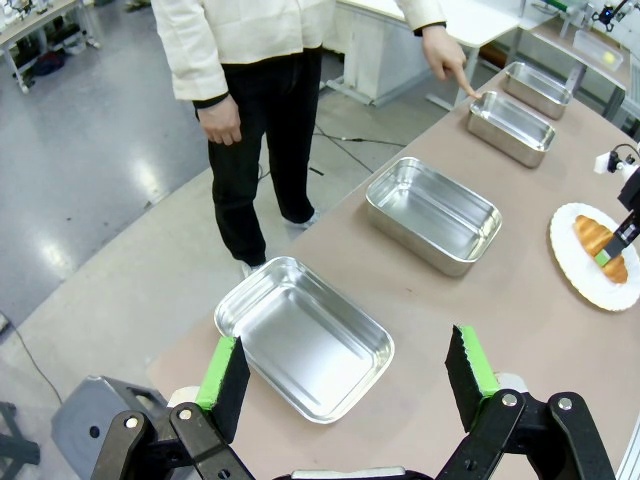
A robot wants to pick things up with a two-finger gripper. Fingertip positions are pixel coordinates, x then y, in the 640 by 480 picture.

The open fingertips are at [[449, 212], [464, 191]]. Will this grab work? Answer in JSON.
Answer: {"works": true}

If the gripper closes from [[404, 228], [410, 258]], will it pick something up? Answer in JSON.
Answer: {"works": false, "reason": "off_balance"}

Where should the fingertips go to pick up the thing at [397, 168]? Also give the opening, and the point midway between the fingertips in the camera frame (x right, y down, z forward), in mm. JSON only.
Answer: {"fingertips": [[466, 247], [488, 267]], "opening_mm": 43, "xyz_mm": [224, 17, 483]}

